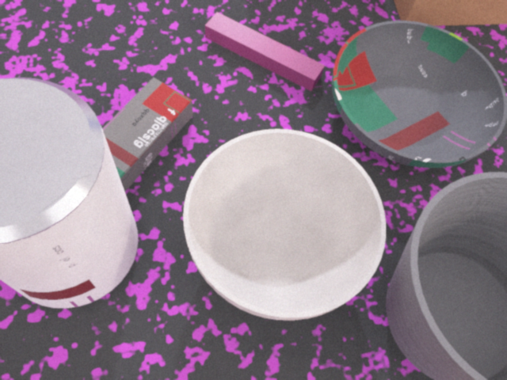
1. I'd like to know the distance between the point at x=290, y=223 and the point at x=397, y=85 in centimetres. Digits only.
14.2
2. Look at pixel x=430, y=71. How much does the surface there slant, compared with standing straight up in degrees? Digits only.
64
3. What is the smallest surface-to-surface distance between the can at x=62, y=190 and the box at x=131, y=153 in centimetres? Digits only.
0.4
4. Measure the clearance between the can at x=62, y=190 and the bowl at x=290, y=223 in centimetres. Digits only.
2.9
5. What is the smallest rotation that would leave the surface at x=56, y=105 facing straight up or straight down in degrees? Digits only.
0
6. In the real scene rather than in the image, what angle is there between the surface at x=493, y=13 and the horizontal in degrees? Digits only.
90
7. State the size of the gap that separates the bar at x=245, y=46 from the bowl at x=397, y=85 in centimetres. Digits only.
1.1
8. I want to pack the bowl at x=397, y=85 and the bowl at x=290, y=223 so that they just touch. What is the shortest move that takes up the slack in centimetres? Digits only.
3.6
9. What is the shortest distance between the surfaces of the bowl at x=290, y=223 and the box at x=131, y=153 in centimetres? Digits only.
5.0
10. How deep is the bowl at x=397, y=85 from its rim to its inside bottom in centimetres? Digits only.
2.6
